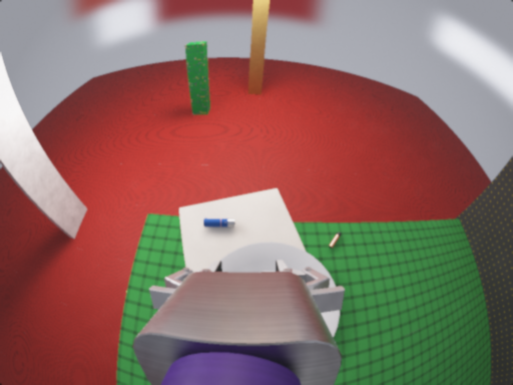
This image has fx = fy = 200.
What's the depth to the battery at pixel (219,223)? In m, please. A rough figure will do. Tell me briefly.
Roughly 0.4 m from the viewpoint.
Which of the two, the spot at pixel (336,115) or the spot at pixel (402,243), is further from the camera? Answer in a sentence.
The farther one is the spot at pixel (336,115).
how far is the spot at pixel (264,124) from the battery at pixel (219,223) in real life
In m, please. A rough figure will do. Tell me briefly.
Looks like 1.6 m.
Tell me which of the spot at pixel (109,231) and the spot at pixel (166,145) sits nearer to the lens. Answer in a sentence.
That's the spot at pixel (109,231).
